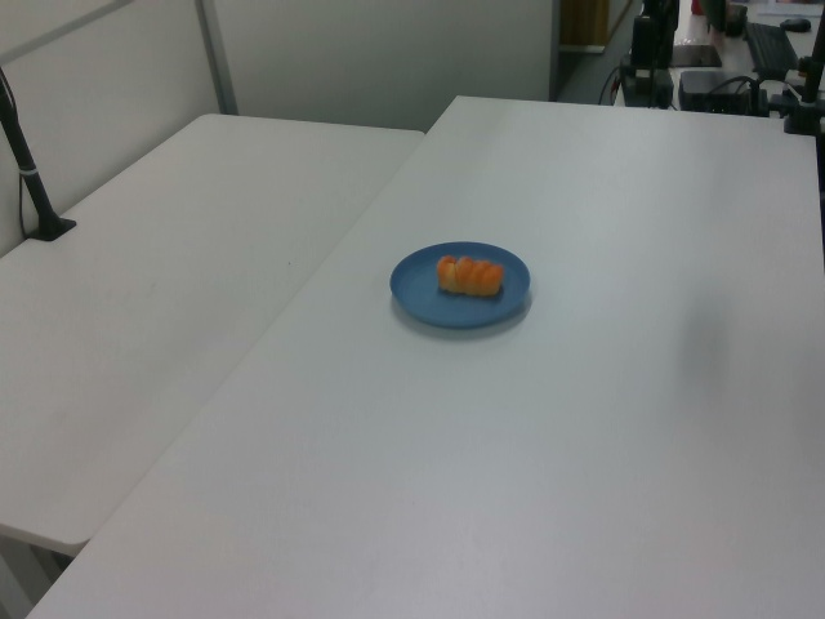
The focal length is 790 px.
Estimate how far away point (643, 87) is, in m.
1.016
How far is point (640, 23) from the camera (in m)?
0.958
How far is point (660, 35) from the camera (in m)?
0.989
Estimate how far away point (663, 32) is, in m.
0.988
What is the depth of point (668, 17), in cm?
98.6
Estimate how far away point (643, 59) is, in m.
0.979
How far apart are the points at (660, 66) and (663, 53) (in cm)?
1.8
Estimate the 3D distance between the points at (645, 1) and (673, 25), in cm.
7.8
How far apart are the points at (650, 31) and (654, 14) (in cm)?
3.5
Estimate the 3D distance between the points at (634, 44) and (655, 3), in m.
0.054
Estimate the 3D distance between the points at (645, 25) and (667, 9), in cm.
6.9
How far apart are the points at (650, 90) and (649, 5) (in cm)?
10.5
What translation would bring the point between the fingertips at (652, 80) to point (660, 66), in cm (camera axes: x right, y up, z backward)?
1.9, 2.8, -2.8
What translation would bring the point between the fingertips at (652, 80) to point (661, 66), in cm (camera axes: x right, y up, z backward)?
2.1, 2.7, -2.7
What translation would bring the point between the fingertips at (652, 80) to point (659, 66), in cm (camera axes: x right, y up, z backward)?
1.8, 2.8, -2.9
